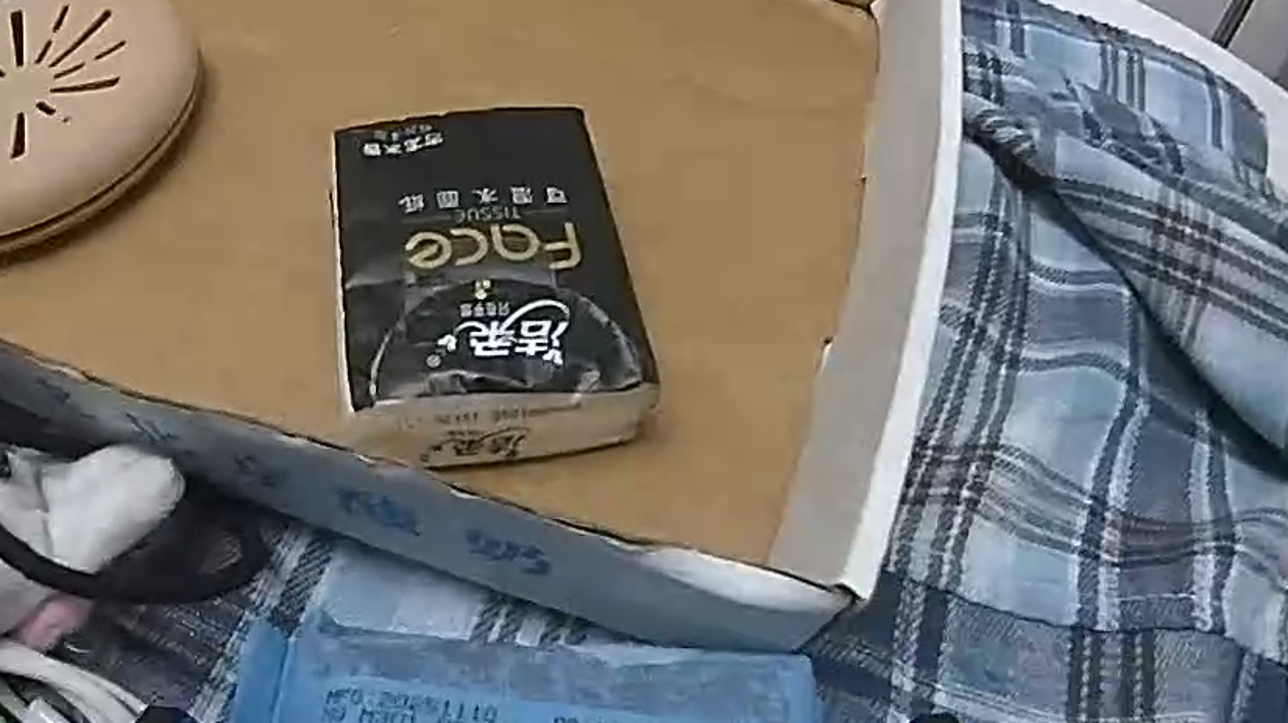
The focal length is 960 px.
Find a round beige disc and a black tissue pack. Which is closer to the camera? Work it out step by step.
Round beige disc: pixel (31, 128), depth ~ 17.4 cm
Black tissue pack: pixel (488, 287), depth ~ 15.0 cm
Depths: 15.0 < 17.4
Closer: black tissue pack
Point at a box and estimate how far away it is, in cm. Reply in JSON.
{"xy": [905, 293], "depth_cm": 13.7}
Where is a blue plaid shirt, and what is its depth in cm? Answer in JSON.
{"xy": [1246, 513], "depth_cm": 15.7}
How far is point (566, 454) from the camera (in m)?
0.161
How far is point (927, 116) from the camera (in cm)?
15.9
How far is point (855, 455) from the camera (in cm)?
13.0
